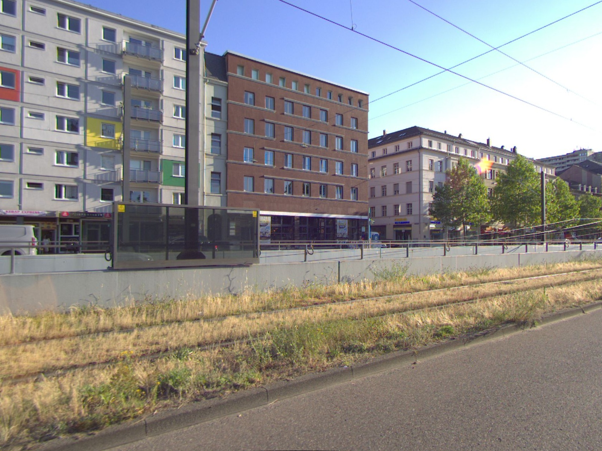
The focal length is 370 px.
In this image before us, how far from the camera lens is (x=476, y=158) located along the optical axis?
67.0 metres

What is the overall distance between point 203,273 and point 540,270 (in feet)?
41.4

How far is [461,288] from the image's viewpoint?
9.06 metres

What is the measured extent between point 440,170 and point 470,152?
34.1 ft

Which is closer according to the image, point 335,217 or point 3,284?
point 3,284

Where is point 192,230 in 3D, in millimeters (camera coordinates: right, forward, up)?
(-2273, 7753, -111)

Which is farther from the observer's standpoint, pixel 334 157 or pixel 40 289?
pixel 334 157

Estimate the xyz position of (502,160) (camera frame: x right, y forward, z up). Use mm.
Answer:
(39483, 72807, 12339)

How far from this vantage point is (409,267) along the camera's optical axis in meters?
11.7

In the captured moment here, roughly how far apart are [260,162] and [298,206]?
6.99 m

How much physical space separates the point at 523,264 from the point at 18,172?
35.4 metres

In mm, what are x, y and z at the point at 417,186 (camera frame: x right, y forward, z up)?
(18421, 58594, 5832)

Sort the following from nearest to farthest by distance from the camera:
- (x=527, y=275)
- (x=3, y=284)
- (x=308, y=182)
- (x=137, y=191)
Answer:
(x=3, y=284) < (x=527, y=275) < (x=137, y=191) < (x=308, y=182)

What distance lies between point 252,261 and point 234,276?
560 millimetres

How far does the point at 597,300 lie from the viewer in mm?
7846

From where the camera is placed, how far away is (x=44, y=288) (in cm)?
628

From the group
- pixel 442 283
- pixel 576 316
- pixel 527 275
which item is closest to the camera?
pixel 576 316

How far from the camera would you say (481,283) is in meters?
10.1

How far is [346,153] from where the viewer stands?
4942 centimetres

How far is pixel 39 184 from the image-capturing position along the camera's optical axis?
1204 inches

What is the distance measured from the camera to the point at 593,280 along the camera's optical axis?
9884 mm

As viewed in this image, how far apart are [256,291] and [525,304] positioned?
5.19 meters

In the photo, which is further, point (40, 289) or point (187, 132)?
point (187, 132)
